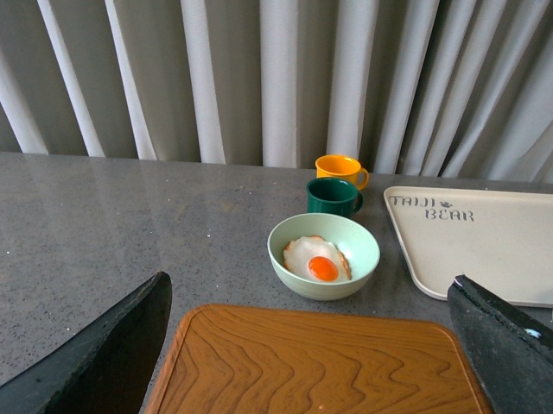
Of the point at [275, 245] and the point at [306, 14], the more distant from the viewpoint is the point at [306, 14].
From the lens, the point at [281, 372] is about 31.9 centimetres away.
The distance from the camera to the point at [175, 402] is 29.3 centimetres.
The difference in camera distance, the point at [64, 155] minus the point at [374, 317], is 38.7 centimetres.
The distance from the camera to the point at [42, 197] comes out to 60.9 centimetres.
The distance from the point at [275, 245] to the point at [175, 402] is 19.9 centimetres.
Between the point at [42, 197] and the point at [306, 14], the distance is 55.1 centimetres.
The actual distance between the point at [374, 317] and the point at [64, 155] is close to 73.6 centimetres.
